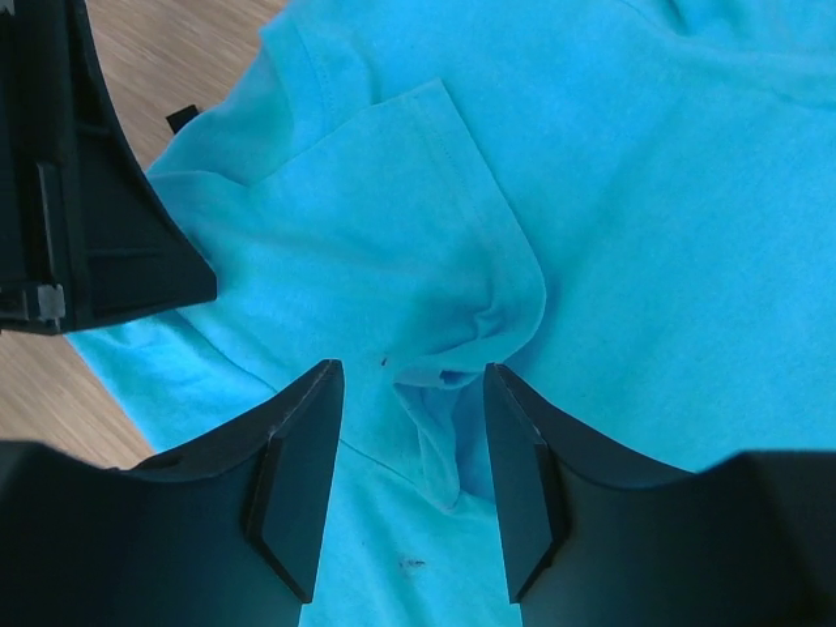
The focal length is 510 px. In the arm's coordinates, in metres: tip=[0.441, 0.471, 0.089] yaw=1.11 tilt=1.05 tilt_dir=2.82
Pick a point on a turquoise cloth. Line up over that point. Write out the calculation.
Turquoise cloth: at (579, 192)
Going straight down, the gripper lands at: (439, 378)
Error right in the picture ≈ 0.053 m
Error up in the picture ≈ 0.075 m
Picture right, in the arm's axes = (cos(yaw), sin(yaw)) = (cos(1.11), sin(1.11)) = (0.445, 0.896)
Picture up, in the arm's axes = (-sin(yaw), cos(yaw)) = (-0.896, 0.445)
Move = error right × picture right + error up × picture up = 0.053 × (0.445, 0.896) + 0.075 × (-0.896, 0.445) = (-0.044, 0.081) m
New position = tip + move = (0.441, 0.471) + (-0.044, 0.081) = (0.397, 0.552) m
Distance to move = √((-0.044)² + 0.081²) = 0.092 m
Lined up to begin with (within 0.02 m)? 0.092 ≥ 0.02, so no
